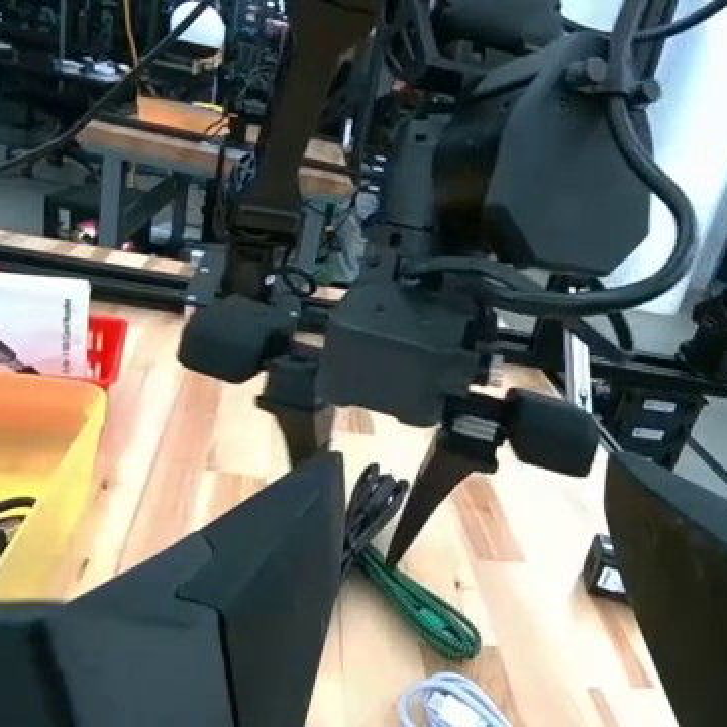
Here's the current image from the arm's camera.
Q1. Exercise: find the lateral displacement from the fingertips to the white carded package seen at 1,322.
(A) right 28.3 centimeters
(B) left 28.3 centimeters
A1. B

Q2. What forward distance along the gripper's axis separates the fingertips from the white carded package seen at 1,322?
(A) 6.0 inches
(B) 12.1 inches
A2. B

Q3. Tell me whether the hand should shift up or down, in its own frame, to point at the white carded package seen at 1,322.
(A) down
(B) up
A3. A

